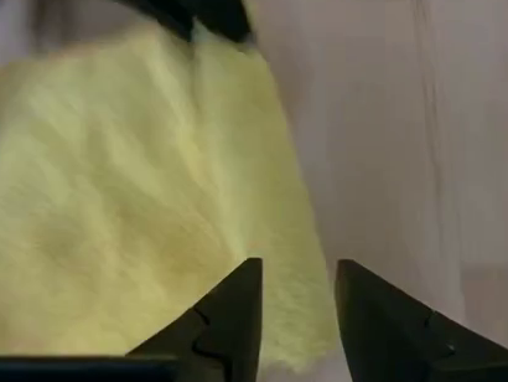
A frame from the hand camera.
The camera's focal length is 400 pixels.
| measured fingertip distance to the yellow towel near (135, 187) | 90 mm |
